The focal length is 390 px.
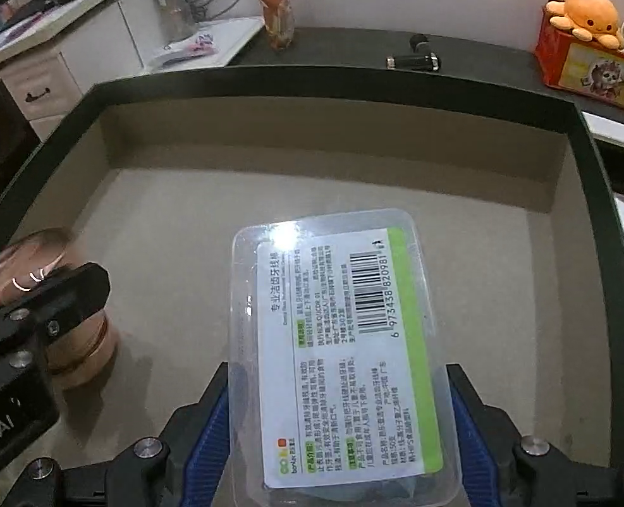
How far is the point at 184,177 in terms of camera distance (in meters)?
0.221

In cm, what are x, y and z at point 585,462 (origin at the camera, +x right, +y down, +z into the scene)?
(8.7, 6.6, 8.8)

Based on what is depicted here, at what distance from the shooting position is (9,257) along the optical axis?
125 mm

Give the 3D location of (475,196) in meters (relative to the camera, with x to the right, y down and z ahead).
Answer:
(0.083, -0.030, 0.186)

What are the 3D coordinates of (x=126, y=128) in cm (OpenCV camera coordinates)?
(-12.3, -8.3, 22.8)

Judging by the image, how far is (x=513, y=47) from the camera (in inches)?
35.60

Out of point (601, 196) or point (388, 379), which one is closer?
point (388, 379)

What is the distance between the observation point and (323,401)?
0.305 ft

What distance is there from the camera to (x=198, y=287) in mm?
175

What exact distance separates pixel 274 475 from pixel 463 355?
0.297 ft

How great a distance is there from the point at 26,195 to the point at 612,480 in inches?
10.56

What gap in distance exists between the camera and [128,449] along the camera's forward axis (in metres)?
0.070

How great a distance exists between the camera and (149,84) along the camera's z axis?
0.204 m

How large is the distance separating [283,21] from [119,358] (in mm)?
1008

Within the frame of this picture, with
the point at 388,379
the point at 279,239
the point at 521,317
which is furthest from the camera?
the point at 521,317

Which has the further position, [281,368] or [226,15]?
[226,15]

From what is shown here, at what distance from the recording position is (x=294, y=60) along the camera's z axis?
913 millimetres

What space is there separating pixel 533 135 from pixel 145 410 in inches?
8.59

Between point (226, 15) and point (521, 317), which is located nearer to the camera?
point (521, 317)

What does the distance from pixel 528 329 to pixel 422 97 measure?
0.384ft

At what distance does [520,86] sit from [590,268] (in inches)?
34.17

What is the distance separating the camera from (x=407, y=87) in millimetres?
170

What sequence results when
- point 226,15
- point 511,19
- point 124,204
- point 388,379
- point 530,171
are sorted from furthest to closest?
point 226,15 → point 511,19 → point 124,204 → point 530,171 → point 388,379
